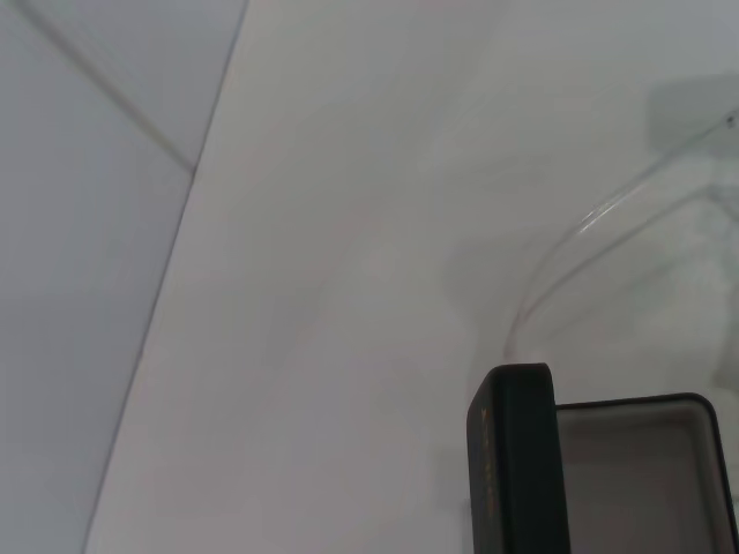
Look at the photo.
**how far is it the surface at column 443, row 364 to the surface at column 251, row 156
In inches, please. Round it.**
They're about 9 in apart.

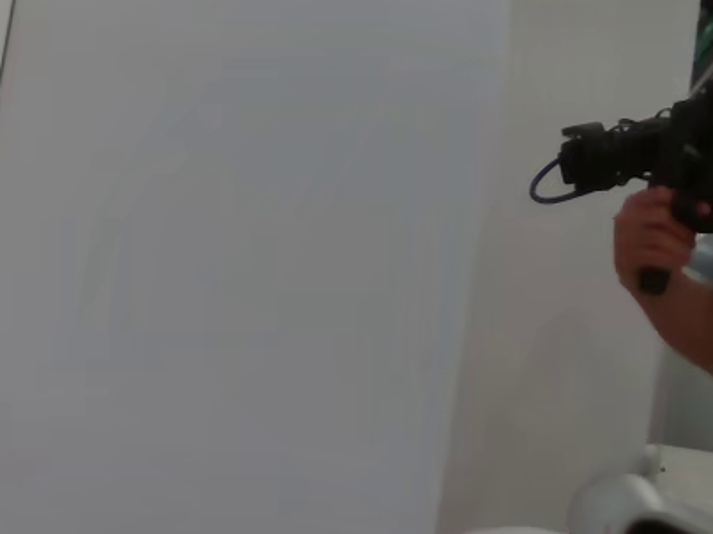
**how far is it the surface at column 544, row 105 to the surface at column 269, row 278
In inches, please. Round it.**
They're about 40 in apart.

